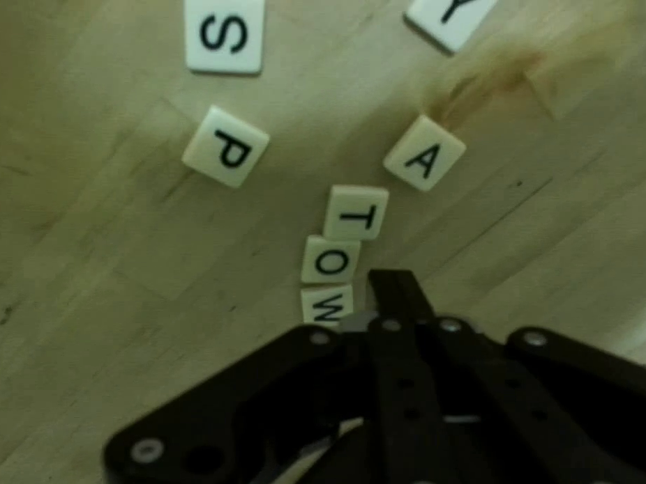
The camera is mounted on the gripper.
[request] Would the partly hidden tile @ 224,21 be cut away before the middle if you cropped the photo bit by bit from its right side?
[reply] no
[request] To make the partly hidden tile @ 224,21 bump the small square off-white letter tile @ 358,203 by a sideways shove, should the shove go leftward or rightward, as the camera sees it?
[reply] rightward
